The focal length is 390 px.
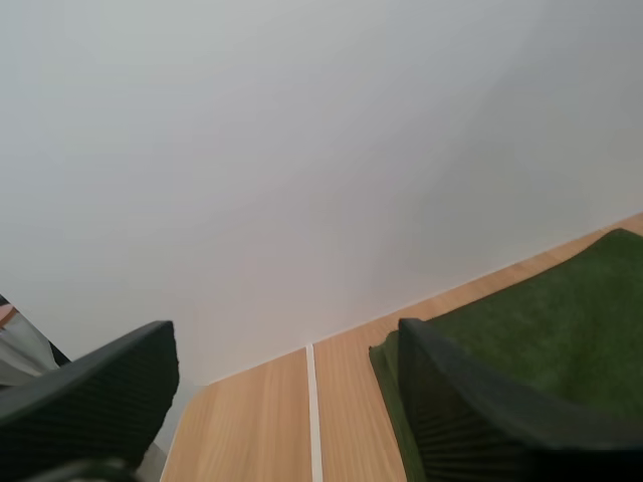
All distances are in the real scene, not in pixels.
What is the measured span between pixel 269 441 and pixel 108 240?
1.095 ft

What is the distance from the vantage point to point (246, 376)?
61.0 cm

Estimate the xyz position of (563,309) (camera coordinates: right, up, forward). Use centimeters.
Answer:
(28.1, -8.5, 46.3)

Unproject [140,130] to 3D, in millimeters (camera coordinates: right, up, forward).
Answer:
(-222, 129, 458)

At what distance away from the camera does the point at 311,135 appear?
48.0 centimetres

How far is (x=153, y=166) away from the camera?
1.567ft

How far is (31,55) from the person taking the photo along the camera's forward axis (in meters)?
0.415

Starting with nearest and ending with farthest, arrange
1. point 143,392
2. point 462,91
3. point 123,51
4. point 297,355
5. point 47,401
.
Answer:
point 47,401 → point 143,392 → point 123,51 → point 462,91 → point 297,355

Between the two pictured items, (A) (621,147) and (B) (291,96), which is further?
(A) (621,147)

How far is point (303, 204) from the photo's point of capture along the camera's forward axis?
0.516 meters

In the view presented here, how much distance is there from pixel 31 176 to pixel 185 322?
0.273 meters

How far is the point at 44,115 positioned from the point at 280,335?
0.416 m

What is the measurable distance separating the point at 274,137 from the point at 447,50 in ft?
0.744

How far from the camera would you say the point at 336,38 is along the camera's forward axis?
43.6cm

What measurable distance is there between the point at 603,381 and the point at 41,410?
45.0cm

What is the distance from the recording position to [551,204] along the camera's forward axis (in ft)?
1.790

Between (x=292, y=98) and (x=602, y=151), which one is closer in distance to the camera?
(x=292, y=98)

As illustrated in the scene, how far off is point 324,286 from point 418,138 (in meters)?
0.244

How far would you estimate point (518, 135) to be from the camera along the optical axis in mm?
501

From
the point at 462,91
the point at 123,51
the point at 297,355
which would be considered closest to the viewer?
the point at 123,51

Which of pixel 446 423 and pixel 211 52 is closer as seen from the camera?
pixel 446 423

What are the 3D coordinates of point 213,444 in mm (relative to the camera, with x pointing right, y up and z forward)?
(-152, -273, 513)

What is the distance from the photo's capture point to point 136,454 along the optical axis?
94 mm
